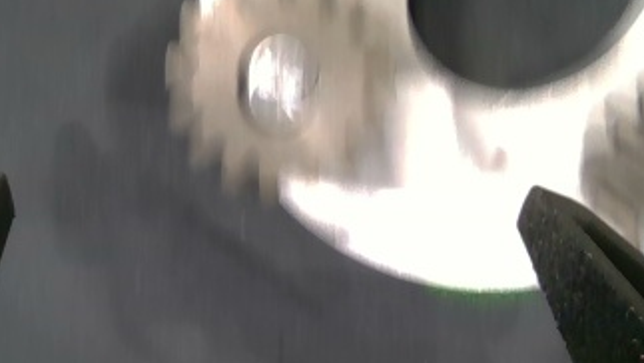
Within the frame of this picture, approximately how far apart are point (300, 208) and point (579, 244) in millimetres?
71

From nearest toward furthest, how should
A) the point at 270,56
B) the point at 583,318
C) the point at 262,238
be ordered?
the point at 583,318
the point at 270,56
the point at 262,238

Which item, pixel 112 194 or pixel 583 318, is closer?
pixel 583 318

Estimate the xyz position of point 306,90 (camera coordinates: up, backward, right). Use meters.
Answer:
(0.020, -0.145, -0.004)

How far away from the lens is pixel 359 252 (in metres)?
0.168

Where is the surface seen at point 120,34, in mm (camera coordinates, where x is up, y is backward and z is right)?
(34, -146, -47)

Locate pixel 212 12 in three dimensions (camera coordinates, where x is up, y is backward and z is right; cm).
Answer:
(3.7, -14.1, -2.4)

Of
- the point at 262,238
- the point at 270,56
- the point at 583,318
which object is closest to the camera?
the point at 583,318

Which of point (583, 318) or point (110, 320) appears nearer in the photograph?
point (583, 318)

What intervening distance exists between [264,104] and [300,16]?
20 mm

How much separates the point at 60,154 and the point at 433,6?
9.5 cm

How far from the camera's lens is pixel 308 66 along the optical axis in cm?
14.3

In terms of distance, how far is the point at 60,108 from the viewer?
15.1cm

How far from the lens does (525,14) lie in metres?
0.154

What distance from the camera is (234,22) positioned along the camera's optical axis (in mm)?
140

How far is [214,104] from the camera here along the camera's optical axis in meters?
0.143

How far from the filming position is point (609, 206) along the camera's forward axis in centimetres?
15.2

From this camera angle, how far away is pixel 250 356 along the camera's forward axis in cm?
18.3

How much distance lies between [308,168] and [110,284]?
0.066m

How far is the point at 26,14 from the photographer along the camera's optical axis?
0.143 metres

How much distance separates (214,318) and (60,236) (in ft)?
0.158

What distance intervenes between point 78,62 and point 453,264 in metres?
0.105

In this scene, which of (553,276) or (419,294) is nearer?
(553,276)
